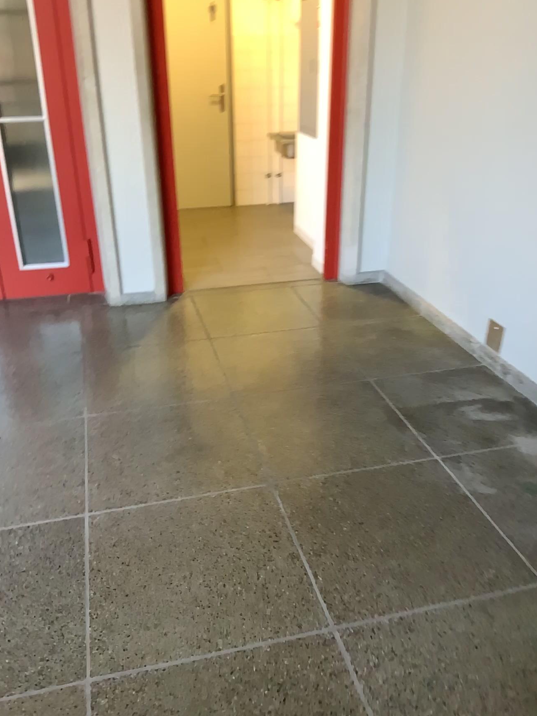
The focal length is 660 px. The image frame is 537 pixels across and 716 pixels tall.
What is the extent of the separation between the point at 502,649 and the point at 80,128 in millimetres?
3332

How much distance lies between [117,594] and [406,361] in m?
1.95

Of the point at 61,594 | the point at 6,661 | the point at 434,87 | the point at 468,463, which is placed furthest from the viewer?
the point at 434,87

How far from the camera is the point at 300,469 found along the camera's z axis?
8.37ft

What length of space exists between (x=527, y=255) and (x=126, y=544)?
6.86 feet

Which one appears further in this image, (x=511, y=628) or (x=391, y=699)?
(x=511, y=628)

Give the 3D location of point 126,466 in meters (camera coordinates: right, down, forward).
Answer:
(-0.55, 0.42, 2.57)

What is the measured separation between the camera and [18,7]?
142 inches

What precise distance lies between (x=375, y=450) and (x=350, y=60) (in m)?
2.52

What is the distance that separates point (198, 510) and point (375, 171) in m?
2.75

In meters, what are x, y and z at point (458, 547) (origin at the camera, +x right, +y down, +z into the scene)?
(0.62, 0.61, 2.15)

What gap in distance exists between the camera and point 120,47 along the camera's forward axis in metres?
3.53

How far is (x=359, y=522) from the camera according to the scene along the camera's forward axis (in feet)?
7.44

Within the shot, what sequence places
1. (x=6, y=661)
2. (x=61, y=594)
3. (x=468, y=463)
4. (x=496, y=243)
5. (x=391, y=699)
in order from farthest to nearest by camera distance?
(x=496, y=243) → (x=468, y=463) → (x=61, y=594) → (x=6, y=661) → (x=391, y=699)

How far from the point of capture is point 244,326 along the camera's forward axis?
12.5ft

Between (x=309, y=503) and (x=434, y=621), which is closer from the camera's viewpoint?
(x=434, y=621)

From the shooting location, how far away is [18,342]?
3.64 metres

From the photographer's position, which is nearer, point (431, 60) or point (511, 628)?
point (511, 628)

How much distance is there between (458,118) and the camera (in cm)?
335

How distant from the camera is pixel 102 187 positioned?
3.92 m

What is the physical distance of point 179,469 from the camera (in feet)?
8.38

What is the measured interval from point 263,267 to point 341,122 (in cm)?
115

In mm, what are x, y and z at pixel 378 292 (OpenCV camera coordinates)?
(715, -424, 4304)
